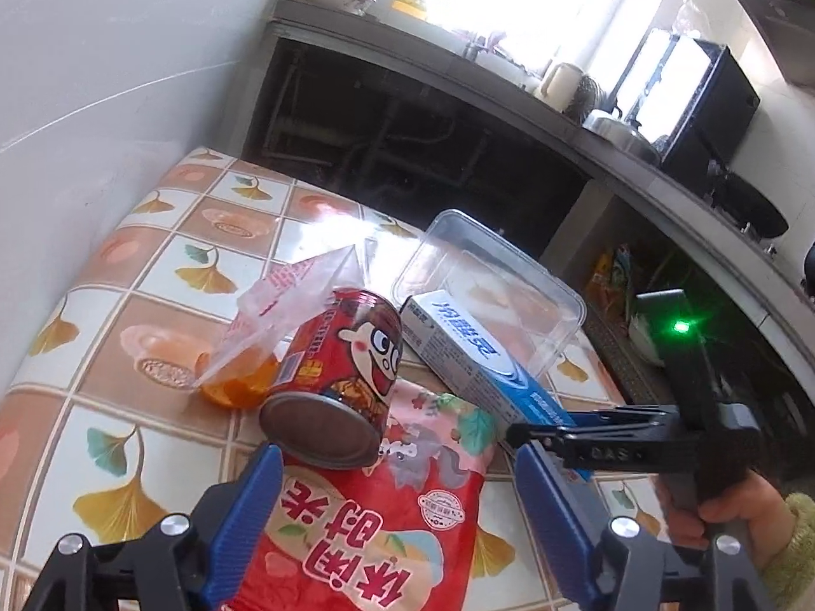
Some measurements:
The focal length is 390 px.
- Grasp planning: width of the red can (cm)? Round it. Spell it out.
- Six centimetres
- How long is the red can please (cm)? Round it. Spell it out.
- Ten centimetres
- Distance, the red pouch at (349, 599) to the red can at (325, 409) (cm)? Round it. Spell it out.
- Nine centimetres
